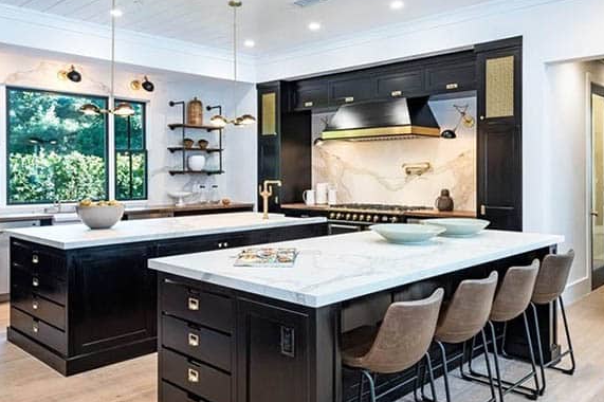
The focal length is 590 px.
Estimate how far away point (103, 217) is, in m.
4.414
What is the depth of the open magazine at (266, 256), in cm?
296.1
